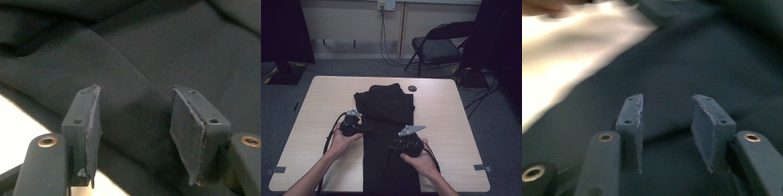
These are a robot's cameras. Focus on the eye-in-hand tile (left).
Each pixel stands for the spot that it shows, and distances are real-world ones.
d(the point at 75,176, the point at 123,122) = 5.1 cm.
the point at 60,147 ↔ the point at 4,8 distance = 11.9 cm.
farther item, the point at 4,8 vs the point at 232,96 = The point at 232,96.
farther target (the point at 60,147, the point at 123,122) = The point at 123,122.
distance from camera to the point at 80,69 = 14.3 cm.
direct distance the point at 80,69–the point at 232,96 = 11.7 cm.
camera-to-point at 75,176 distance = 7.6 cm.
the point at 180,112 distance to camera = 9.5 cm.
